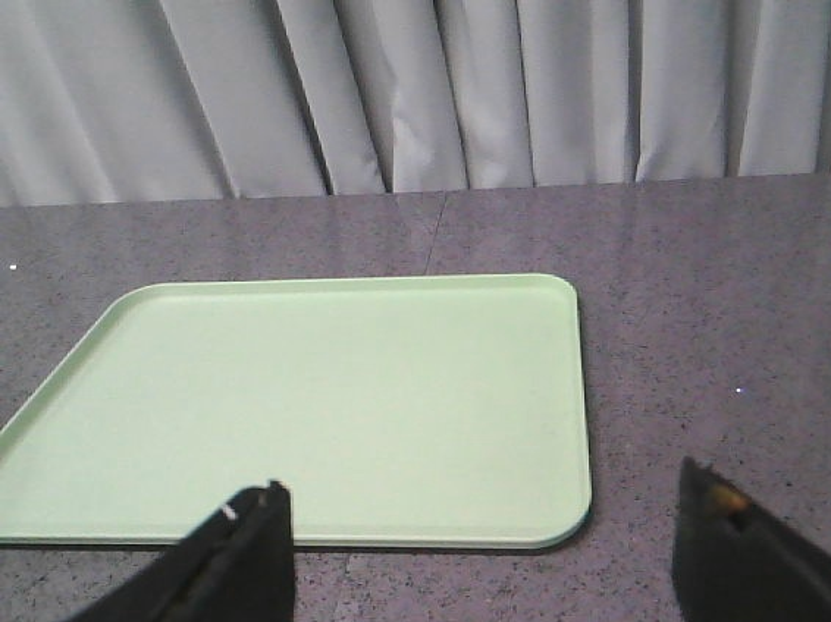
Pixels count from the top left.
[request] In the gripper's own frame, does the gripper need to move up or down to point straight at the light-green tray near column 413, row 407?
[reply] Down
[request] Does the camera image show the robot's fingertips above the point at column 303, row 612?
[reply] Yes
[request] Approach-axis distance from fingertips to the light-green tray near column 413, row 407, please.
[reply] 32.6 cm
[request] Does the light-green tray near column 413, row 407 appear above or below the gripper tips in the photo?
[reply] Above
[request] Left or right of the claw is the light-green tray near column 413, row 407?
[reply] Left
